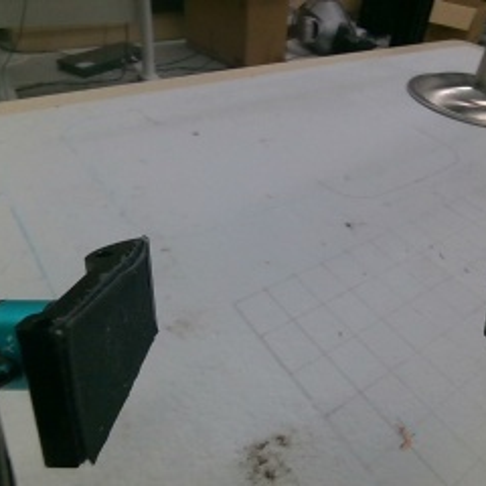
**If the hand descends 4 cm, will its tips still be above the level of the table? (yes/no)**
yes

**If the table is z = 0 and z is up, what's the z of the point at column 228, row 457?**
0.0 cm

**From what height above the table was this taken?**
16.7 cm

